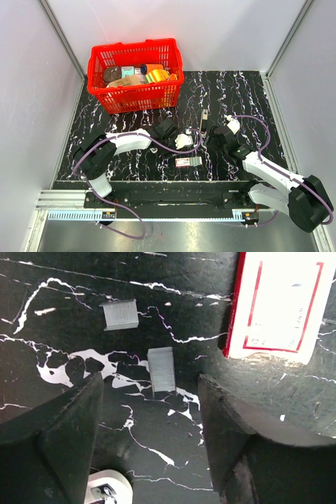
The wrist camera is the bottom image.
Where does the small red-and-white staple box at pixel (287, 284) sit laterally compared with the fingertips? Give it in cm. 6.0 cm right
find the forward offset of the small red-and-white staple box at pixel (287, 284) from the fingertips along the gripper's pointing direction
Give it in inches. Approx. 0.7 in
